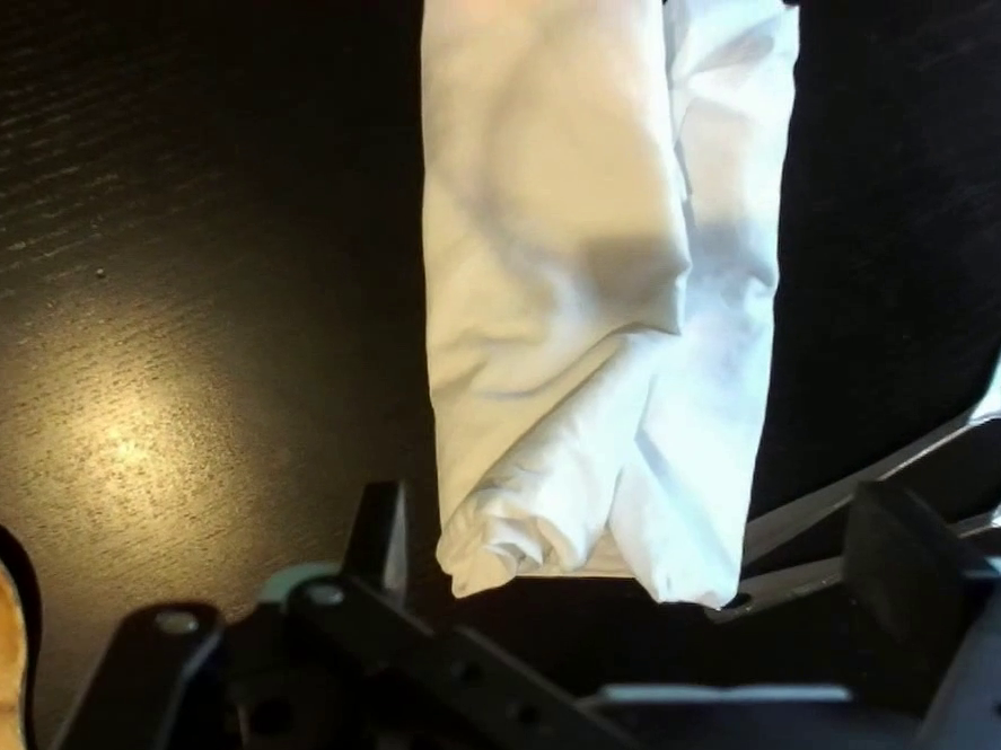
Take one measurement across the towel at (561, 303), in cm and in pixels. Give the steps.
Real size ≈ 15.6 cm
Opposite edges: (427, 303), (772, 303)
Apparent size = 772 - 427 = 345 px
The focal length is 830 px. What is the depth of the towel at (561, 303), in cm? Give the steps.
Distance from the camera = focal length * real size / apparent size = 830 * 15.6 / 345 = 37.5 cm
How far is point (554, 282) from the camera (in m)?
0.359
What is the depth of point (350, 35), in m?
0.362
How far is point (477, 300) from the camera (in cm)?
37.2
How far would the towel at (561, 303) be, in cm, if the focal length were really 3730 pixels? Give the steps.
Distance from the camera = focal length * real size / apparent size = 3730 * 15.6 / 345 = 168.7 cm
